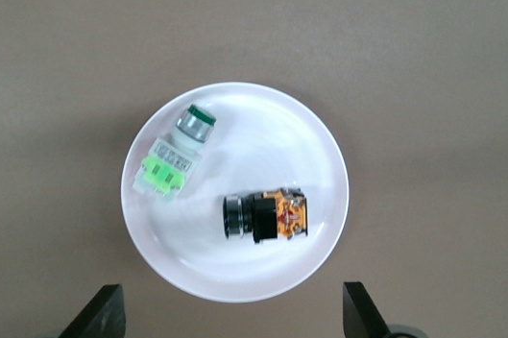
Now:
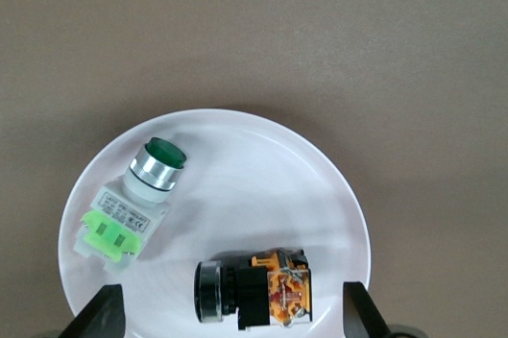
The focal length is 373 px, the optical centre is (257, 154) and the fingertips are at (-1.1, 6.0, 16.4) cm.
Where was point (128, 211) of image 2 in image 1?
[176, 156]
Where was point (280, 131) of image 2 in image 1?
[286, 99]
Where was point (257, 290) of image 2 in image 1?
[268, 213]
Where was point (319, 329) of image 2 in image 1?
[312, 246]
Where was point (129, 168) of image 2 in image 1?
[175, 125]
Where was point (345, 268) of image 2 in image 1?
[330, 200]
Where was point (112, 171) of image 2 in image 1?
[161, 129]
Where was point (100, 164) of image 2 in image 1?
[153, 124]
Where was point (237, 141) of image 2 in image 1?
[253, 108]
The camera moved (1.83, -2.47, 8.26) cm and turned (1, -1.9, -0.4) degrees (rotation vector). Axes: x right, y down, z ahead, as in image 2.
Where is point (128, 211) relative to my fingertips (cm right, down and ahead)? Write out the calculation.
In image 1: (176, 156)
Lens distortion: small
Corrected for the turn = (176, 156) rotated by (-1, 1.9, 0.4) degrees = (189, 162)
Shift in x = 189 - 128 = 61 px
Pixels from centre = 189 - 257 = -68 px
Depth = (focal length × move right - pixels from centre × move ahead) / shift = (373 × 1.83 - (-68) × 8.26) / 61 = (682.59 - (-561.68)) / 61 = 1244.27 / 61 = 20.4 cm
Right of the camera = (x - centre x) × depth / focal length = (128 - 257) × 20.4 / 373 = -7.1 cm
Down from the camera = (y - centre y) × depth / focal length = (211 - 154) × 20.4 / 373 = 3.1 cm
Offset = (right, down, depth) - fingertips = (-7.1, 3.1, 20.4) - (-1.1, 6.0, 16.4) = (-6.0, -2.9, 4.0) cm
Between the fingers? no
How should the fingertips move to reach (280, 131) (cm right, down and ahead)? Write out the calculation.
In image 1: (286, 99)
Lens distortion: small
Corrected for the turn = (286, 99) rotated by (-1, 1.9, 0.4) degrees = (299, 106)
Shift in y = 106 - 131 = -25 px
Pixels from centre = 106 - 154 = -48 px
Depth = (focal length × move down - pixels from centre × move ahead) / shift = (373 × (-2.47) - (-48) × 8.26) / (-25) = (-921.31 - (-396.48)) / (-25) = -524.83 / (-25) = 21.0 cm
Right of the camera = (x - centre x) × depth / focal length = (280 - 257) × 21.0 / 373 = 1.3 cm
Down from the camera = (y - centre y) × depth / focal length = (131 - 154) × 21.0 / 373 = -1.3 cm
Offset = (right, down, depth) - fingertips = (1.3, -1.3, 21.0) - (-1.1, 6.0, 16.4) = (2.4, -7.3, 4.6) cm
Between the fingers? no
